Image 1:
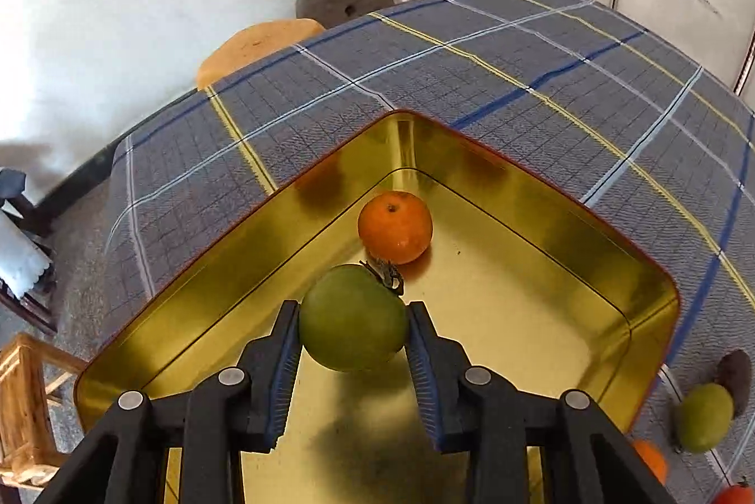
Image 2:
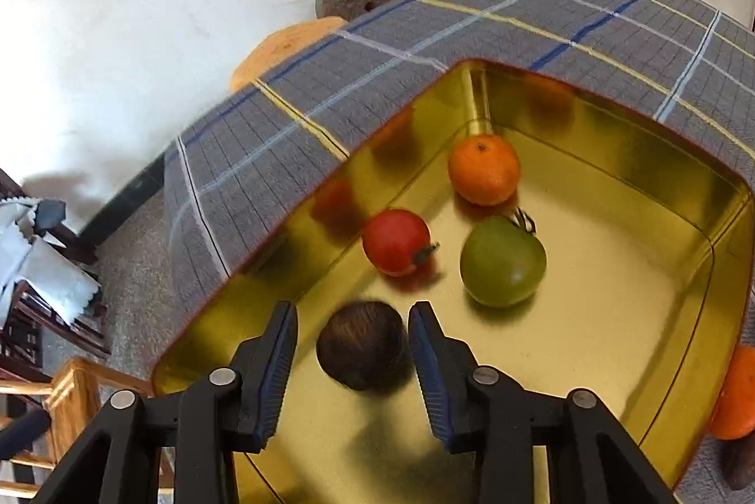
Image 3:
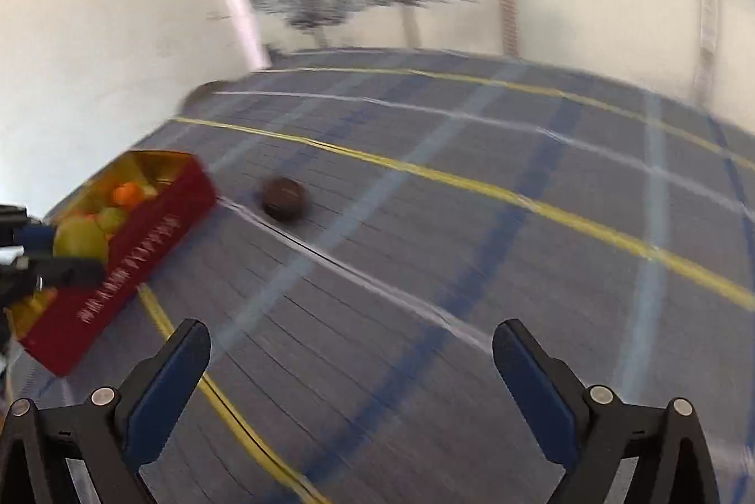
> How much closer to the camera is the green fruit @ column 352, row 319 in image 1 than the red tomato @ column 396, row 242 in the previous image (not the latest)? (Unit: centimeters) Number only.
4.7
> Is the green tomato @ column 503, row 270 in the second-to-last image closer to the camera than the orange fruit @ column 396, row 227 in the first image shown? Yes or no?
Yes
